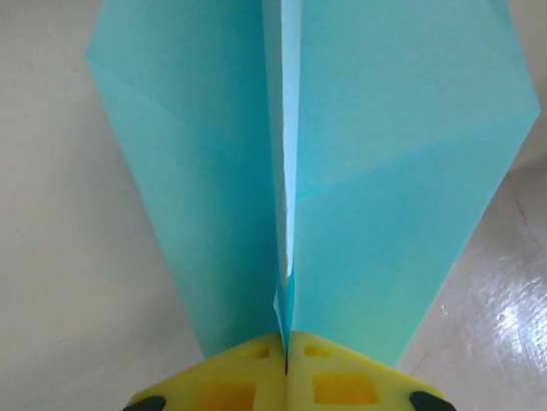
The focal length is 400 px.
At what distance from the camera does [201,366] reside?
7.4cm

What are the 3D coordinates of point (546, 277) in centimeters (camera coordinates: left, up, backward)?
(-13.6, -3.6, -19.2)

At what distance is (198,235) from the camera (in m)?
0.11

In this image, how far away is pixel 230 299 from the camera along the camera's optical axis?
0.363 feet

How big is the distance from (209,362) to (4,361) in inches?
2.49

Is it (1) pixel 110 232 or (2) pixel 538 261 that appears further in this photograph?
(2) pixel 538 261

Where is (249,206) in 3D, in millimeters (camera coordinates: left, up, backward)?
(6, 0, -104)

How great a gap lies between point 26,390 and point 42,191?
53mm

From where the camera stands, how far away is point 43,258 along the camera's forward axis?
4.02 inches

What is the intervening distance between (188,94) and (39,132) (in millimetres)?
38

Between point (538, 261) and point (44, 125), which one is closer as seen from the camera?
point (44, 125)

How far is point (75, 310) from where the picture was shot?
0.11 metres

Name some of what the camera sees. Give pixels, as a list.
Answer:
- paper plane [360, 147]

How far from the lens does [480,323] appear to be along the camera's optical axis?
175mm

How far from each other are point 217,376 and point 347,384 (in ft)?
0.08

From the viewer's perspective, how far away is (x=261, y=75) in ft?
0.33

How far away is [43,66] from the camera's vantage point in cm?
9.7

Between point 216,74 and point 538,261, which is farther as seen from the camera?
point 538,261
